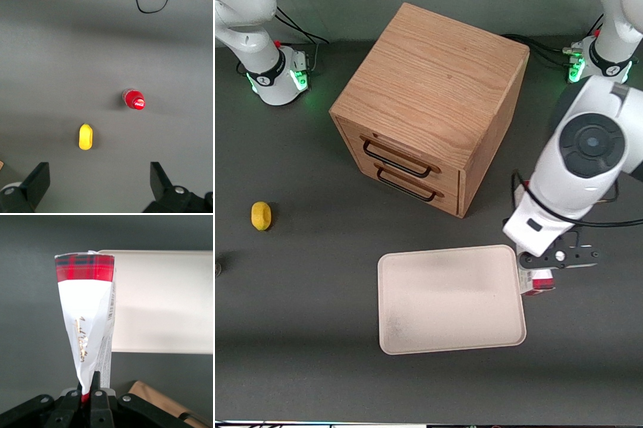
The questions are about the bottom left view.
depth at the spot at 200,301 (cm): 46
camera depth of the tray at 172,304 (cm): 46
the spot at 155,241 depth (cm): 44
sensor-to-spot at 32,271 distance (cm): 45
